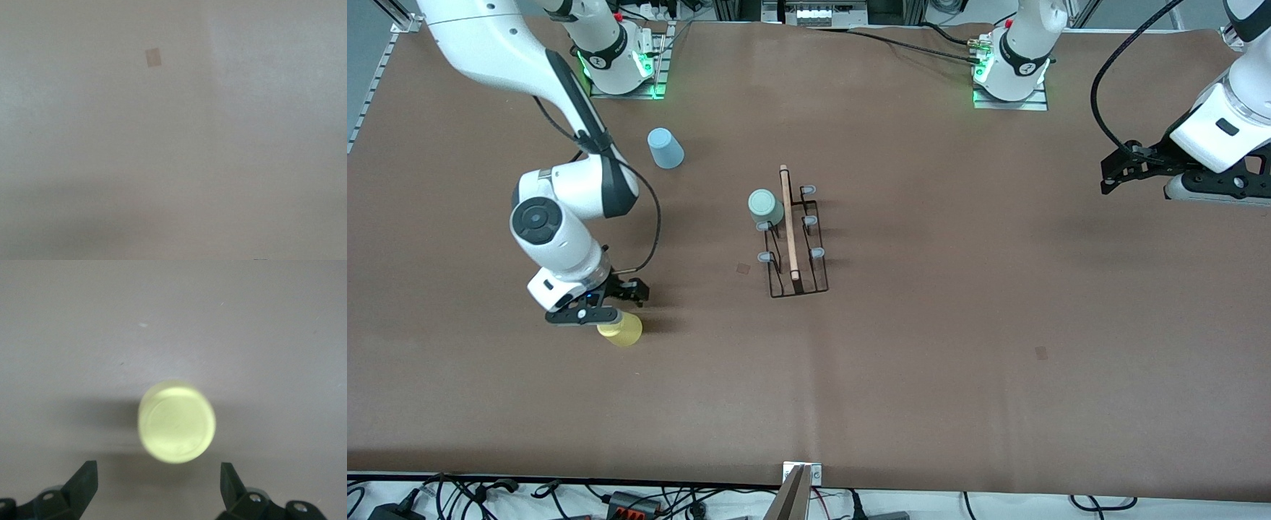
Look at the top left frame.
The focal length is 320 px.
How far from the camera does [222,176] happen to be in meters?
0.558

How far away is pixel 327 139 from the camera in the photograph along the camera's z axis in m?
0.550

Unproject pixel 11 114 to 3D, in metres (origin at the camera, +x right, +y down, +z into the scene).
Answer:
(-0.282, -0.027, 0.565)

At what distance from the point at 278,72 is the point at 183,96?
0.169 meters

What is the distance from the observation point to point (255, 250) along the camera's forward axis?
560 mm

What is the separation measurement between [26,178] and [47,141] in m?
0.076

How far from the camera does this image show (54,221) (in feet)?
1.867

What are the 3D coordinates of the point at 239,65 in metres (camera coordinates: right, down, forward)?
(0.114, -0.110, 0.551)

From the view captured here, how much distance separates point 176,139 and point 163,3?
0.230m

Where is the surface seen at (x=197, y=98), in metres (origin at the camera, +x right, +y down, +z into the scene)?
(0.042, -0.055, 0.555)

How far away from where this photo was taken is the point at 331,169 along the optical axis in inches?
21.72

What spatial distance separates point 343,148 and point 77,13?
0.515 m

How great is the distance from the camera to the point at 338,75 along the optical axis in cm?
54.6

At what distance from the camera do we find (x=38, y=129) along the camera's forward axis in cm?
56.4

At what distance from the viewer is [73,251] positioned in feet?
1.870

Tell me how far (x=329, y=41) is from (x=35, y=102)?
0.517 metres

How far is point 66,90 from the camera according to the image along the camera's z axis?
56.1 cm

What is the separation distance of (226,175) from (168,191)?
0.342 feet
